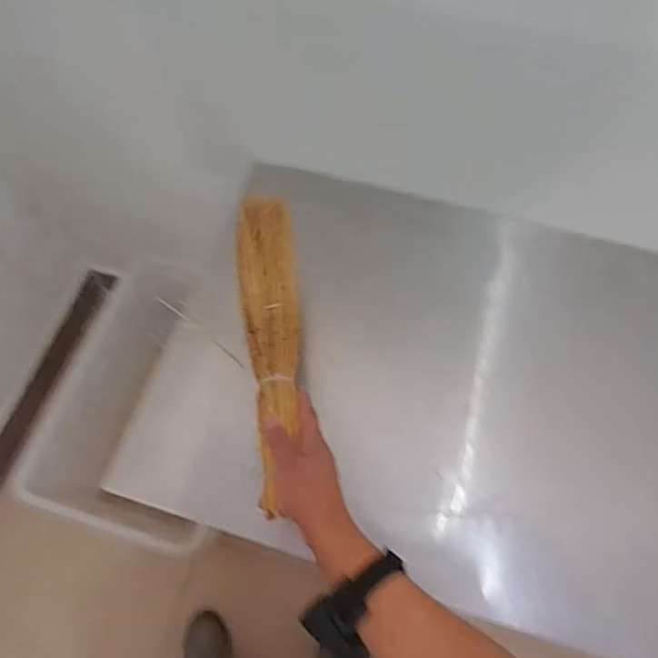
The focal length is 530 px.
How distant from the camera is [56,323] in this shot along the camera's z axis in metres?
1.525

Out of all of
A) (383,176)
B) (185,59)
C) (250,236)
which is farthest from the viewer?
(383,176)

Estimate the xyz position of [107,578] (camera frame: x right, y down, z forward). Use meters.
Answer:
(-0.572, 0.645, 1.381)

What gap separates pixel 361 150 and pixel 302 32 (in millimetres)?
279

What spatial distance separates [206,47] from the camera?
114.0 cm

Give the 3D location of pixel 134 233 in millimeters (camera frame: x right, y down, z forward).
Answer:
(-465, -229, 1274)

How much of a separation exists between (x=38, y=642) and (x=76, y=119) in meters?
1.256

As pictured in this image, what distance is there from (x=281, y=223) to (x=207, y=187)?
65.7cm

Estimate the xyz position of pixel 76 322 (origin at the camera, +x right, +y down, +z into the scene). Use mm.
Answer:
(-756, -20, 1602)

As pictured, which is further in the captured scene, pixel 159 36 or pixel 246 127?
pixel 246 127

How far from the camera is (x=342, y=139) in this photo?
1262mm

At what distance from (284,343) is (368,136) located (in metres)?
0.797

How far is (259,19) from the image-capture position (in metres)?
1.138

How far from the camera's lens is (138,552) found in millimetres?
1391

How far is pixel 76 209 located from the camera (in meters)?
1.235

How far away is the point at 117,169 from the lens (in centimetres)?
119.5

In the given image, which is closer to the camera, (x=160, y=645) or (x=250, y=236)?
(x=250, y=236)

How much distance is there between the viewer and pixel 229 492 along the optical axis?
31.00 inches

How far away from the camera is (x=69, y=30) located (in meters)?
1.031

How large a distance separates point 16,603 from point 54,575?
0.103 m

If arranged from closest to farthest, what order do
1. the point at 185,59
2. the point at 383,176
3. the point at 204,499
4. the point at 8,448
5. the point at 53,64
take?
the point at 204,499 → the point at 53,64 → the point at 185,59 → the point at 383,176 → the point at 8,448

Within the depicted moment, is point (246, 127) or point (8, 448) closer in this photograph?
point (246, 127)

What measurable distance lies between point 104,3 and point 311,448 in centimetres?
99.6
